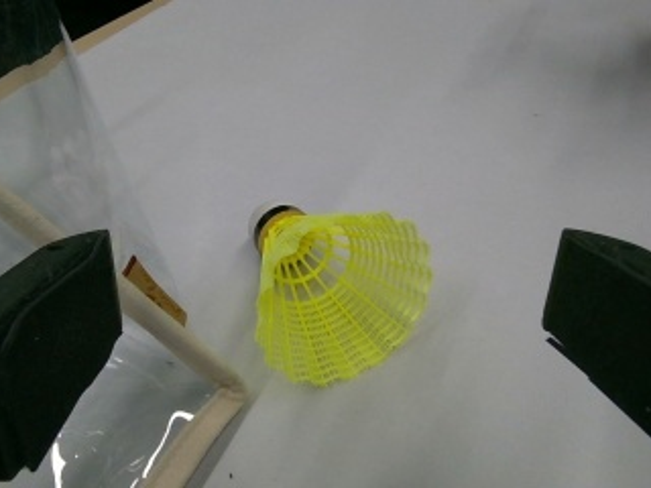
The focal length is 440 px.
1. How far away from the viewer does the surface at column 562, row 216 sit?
Approx. 8.3 in
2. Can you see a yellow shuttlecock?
Yes
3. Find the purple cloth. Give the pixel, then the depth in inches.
I can't answer that: there isn't a purple cloth in the photo.
